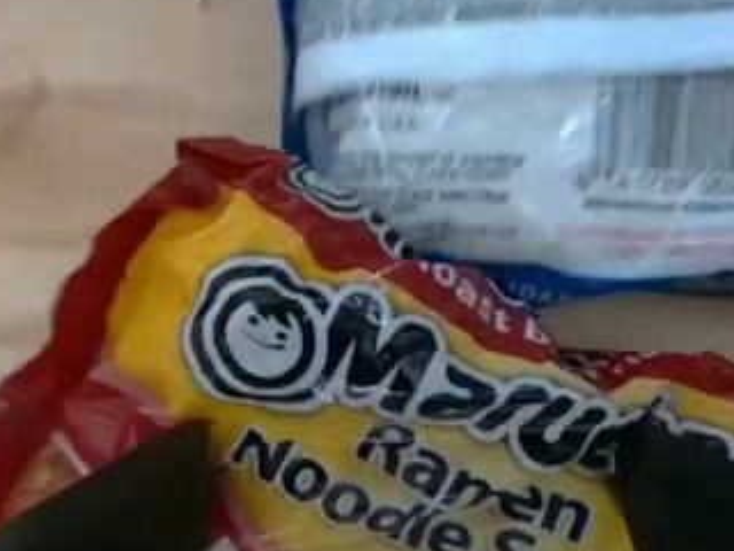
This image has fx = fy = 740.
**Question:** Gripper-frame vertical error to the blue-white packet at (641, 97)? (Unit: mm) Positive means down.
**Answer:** -49

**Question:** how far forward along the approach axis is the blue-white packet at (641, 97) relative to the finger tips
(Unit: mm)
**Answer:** 22

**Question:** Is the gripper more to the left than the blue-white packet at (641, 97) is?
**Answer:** yep

